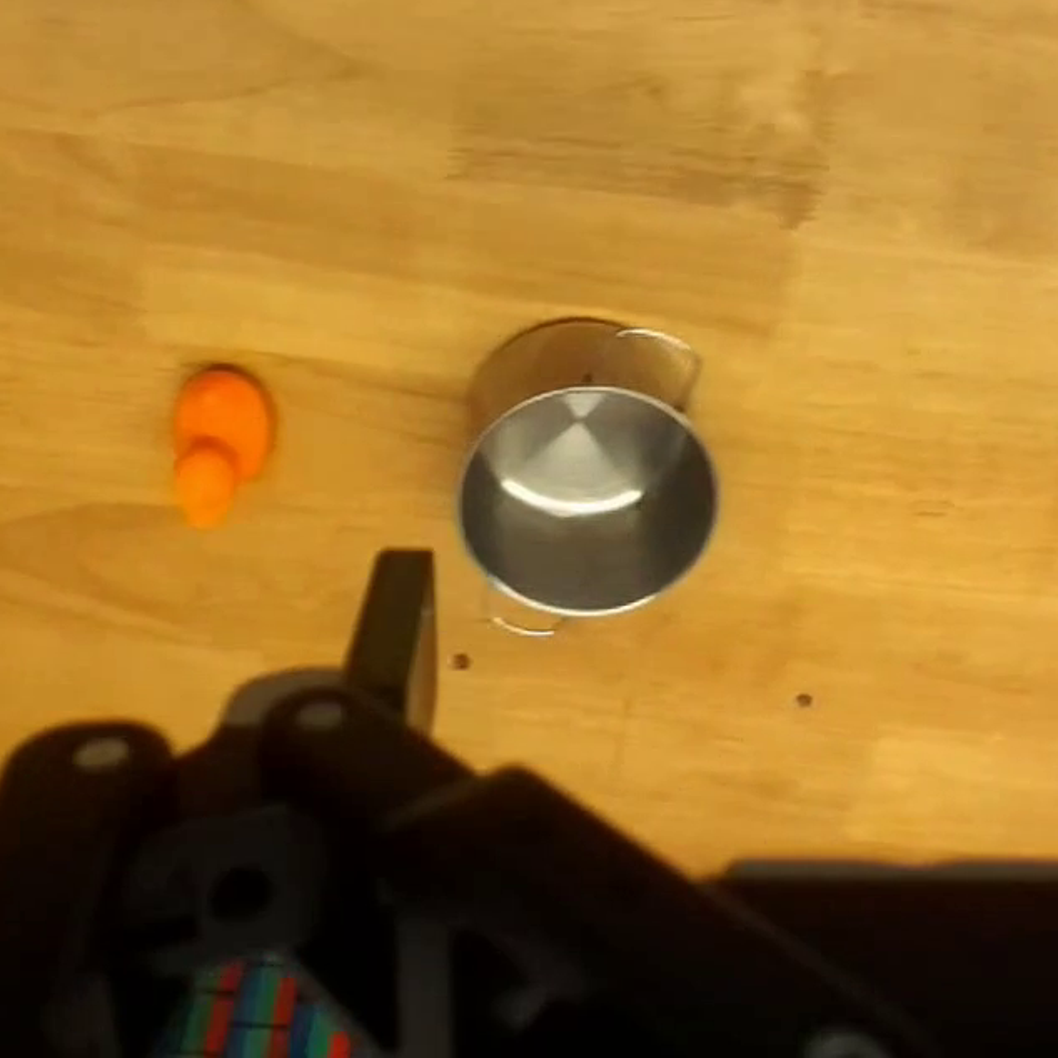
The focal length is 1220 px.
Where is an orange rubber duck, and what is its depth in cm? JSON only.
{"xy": [227, 413], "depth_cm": 46.0}
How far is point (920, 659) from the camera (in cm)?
54.9
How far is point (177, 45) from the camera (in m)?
0.420
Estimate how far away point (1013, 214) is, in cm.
44.7
